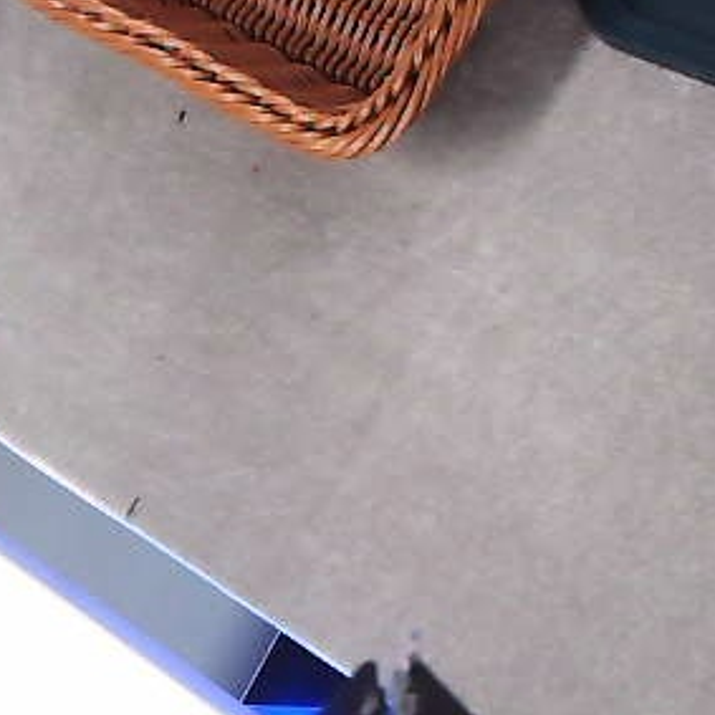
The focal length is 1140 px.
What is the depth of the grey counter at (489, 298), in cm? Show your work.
Physical span ~ 23.1 cm
Opposite edges: (276, 614), (647, 66)
Span in pixels = sqrt((647 - 276)**2 + (614 - 66)**2) = 662 px
Depth = focal length * physical span / span in pixels = 1140 * 23.1 / 662 = 39.8 cm
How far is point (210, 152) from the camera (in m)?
0.446
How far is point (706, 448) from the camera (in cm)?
36.7
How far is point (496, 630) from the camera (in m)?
0.387
